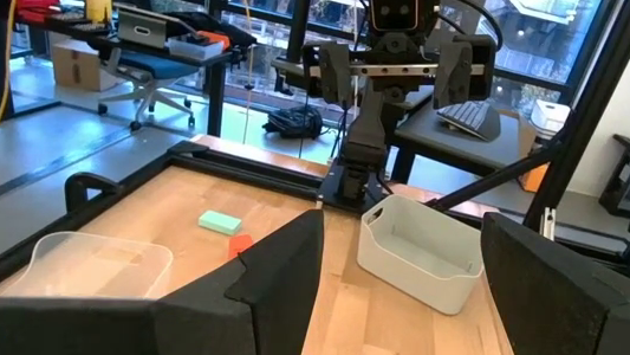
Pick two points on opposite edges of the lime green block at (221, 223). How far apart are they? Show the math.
Physical size ~ 7.0 cm
Edge pixels: (200, 216), (239, 229)
Size in the image = sqrt((239 - 200)**2 + (229 - 216)**2) = 41 px
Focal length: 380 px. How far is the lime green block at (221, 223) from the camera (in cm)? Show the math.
Depth = focal length * physical size / size in the image = 380 * 7.0 / 41 = 64.9 cm
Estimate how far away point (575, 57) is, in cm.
334.6
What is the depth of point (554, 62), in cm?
337.8
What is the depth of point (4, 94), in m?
2.296
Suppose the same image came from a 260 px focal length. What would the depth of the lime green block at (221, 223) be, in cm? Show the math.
Depth = focal length * physical size / size in the image = 260 * 7.0 / 41 = 44.4 cm
